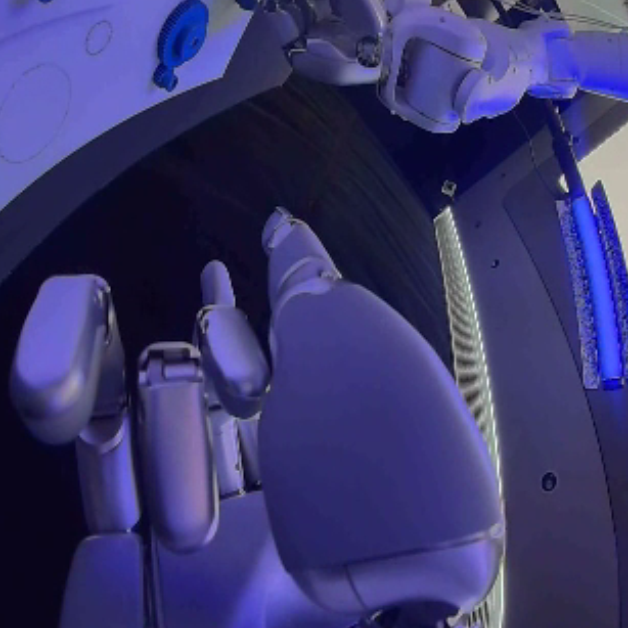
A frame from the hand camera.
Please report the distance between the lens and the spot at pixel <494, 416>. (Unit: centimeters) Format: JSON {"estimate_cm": 128.7}
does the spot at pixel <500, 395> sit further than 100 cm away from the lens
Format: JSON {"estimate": true}
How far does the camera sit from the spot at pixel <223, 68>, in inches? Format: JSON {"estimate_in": 13.3}
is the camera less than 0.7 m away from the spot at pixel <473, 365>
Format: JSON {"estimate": false}
